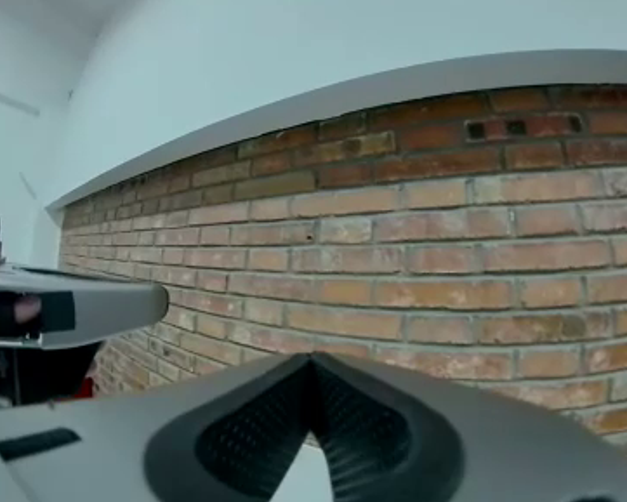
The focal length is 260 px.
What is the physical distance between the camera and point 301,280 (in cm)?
52.9

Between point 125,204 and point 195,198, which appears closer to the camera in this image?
point 195,198

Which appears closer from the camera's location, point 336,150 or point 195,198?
point 336,150

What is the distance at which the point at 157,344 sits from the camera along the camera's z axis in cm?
73.4

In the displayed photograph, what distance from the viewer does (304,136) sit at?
0.55m

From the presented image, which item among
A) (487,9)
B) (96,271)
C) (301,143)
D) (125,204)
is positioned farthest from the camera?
(96,271)

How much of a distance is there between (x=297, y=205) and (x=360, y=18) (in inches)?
15.20

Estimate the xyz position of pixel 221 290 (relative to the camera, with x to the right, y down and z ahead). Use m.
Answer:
(-0.226, 0.101, 0.624)

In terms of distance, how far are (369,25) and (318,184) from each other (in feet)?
1.04

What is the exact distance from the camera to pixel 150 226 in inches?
31.76

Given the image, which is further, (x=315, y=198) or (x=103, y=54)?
(x=103, y=54)

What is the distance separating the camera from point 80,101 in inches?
43.42

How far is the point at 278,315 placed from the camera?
21.48 inches

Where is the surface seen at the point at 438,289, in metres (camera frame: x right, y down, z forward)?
(0.207, 0.066, 0.413)

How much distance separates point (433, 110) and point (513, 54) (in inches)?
7.15

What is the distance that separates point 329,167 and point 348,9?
0.32 metres

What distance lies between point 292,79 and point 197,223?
464mm

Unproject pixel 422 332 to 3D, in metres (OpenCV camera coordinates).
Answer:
(0.183, 0.139, 0.418)

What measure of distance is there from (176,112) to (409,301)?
0.69m

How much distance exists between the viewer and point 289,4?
17.08 inches

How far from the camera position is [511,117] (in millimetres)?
365

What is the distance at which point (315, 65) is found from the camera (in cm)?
39.2

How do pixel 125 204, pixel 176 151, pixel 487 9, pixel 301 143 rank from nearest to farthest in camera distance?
pixel 487 9
pixel 301 143
pixel 176 151
pixel 125 204
